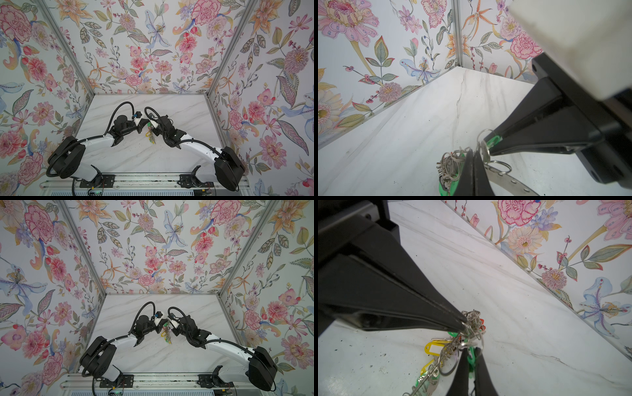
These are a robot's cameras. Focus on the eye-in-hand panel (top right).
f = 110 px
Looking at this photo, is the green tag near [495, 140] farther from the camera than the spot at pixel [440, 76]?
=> No.
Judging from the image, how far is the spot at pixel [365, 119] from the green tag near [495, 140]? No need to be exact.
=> 524 millimetres.
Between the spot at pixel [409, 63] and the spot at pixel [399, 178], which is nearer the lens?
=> The spot at pixel [399, 178].
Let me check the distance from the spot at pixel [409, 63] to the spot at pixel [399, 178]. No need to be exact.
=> 421 millimetres.
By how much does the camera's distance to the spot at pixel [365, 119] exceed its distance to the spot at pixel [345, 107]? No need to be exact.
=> 54 millimetres.
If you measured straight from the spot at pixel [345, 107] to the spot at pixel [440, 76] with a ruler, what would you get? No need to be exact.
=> 423 millimetres.
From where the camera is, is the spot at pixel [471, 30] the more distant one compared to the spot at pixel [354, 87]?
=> Yes.
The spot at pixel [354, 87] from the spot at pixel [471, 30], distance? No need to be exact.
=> 593 millimetres.
